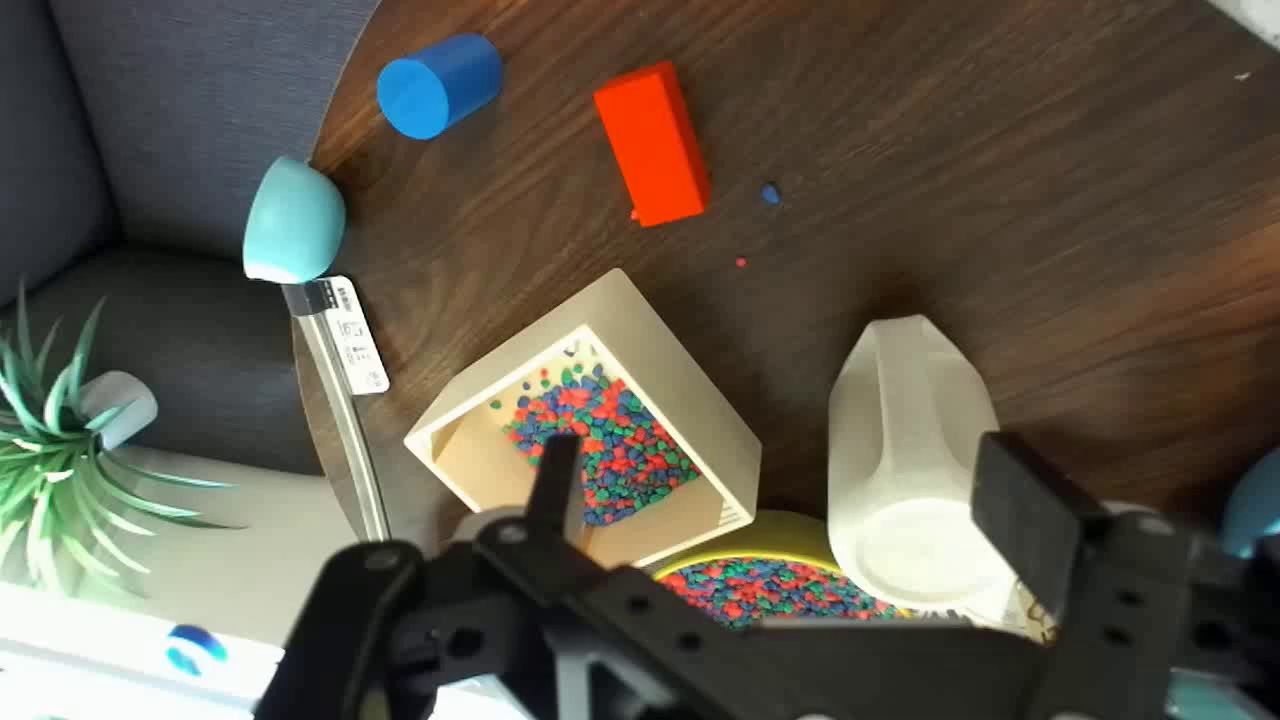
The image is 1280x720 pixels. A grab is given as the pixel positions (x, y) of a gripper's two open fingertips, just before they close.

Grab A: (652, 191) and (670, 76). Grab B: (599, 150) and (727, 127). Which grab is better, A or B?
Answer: B

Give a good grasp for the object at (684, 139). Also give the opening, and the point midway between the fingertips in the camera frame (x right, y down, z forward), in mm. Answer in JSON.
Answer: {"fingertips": [[608, 153], [717, 119]], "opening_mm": 51, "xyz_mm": [7, -100, 321]}

